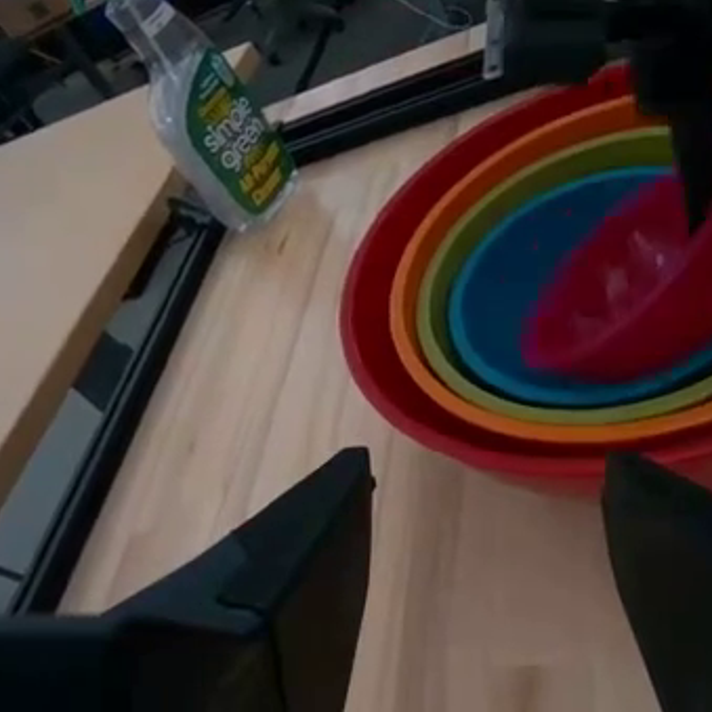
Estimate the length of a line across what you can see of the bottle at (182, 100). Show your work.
Physical size ≈ 8.5 cm
Endpoints: (154, 121), (230, 68)
Size in pixels = √((230 - 154)² + (121 - 68)²) = 93 px
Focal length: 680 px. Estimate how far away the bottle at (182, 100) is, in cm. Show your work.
Distance = focal length × physical size / size in pixels = 680 × 8.5 / 93 = 62.2 cm
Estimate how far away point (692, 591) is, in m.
0.08
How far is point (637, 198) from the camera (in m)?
0.33
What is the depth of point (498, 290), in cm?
36.6
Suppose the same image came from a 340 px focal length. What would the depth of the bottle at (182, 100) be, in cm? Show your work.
Distance = focal length × physical size / size in pixels = 340 × 8.5 / 93 = 31.1 cm
